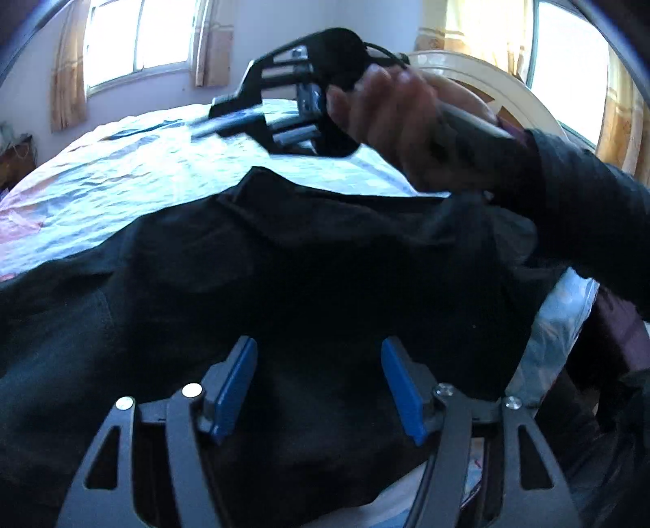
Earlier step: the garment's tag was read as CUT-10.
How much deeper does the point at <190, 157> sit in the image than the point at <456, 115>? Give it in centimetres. 22.3
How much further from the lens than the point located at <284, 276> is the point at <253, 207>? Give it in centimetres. 2.6
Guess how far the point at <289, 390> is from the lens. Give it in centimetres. 10.7
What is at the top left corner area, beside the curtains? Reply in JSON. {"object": "window"}
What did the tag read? CUT-10
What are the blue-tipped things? Gripper jaws
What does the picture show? A gripper's jaws point at a black cloth on a bed, while a hand holds another black gripper device above it, in a room with curtained windows.
